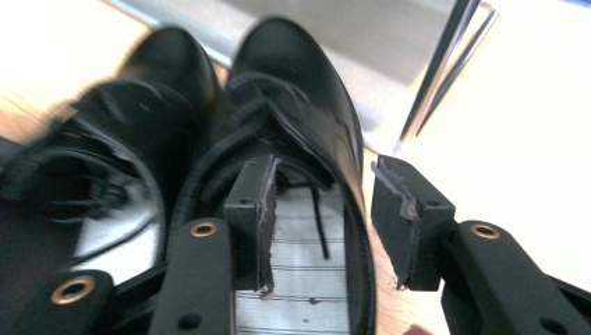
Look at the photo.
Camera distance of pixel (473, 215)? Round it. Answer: Looks like 22 cm.
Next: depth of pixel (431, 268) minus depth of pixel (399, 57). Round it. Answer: Roughly -23 cm.
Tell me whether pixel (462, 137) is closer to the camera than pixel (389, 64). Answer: Yes
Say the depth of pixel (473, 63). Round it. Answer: Approximately 30 cm.
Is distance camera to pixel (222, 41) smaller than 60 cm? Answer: Yes
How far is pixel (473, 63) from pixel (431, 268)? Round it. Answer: I get 30 cm.
